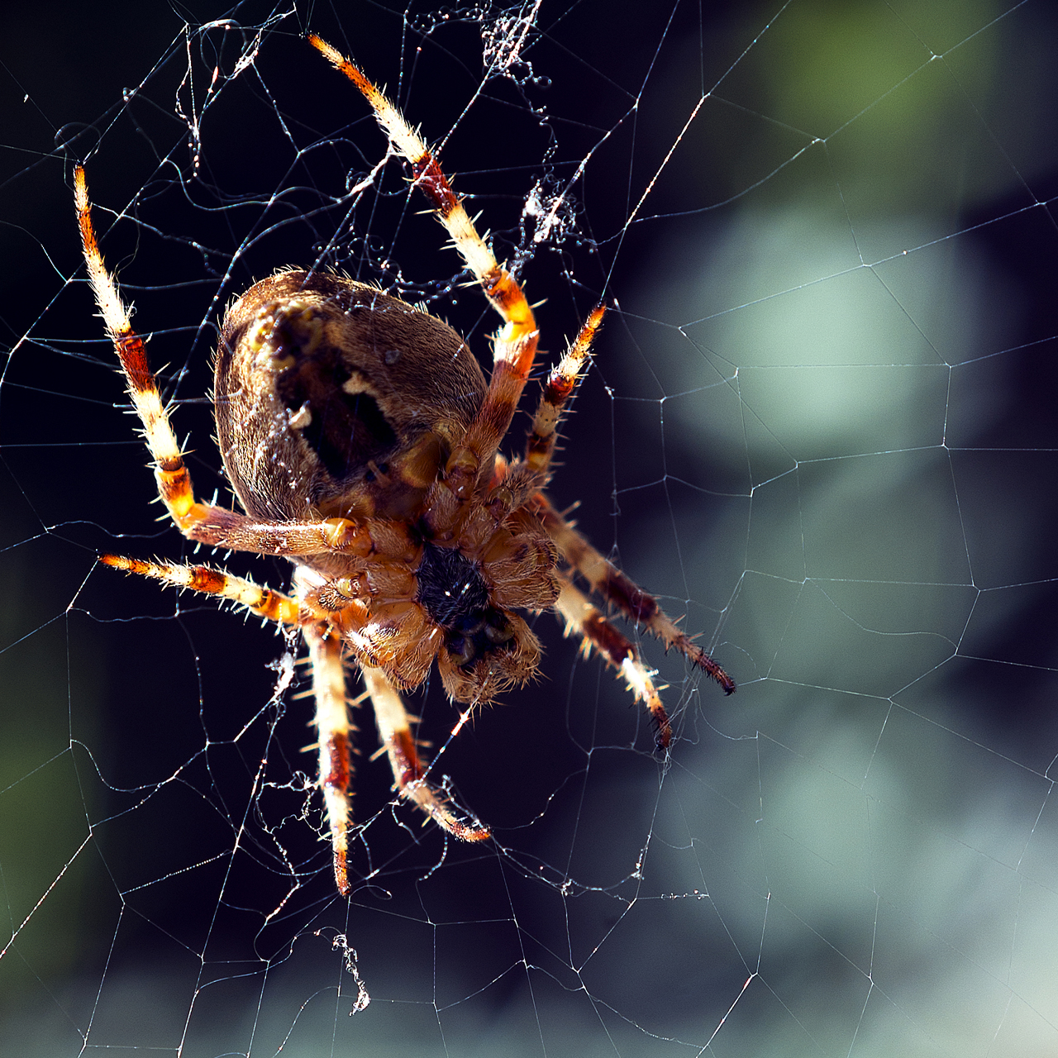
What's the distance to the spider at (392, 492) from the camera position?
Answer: 2.6 centimeters
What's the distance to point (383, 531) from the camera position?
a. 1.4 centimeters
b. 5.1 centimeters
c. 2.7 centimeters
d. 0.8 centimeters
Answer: c
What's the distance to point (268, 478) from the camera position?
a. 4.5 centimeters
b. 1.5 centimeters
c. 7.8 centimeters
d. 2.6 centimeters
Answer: d
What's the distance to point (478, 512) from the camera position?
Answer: 2.7 centimeters
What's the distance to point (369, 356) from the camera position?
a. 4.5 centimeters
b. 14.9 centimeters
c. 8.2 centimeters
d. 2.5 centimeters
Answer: d
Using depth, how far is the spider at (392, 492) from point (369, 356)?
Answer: 0.4 centimeters
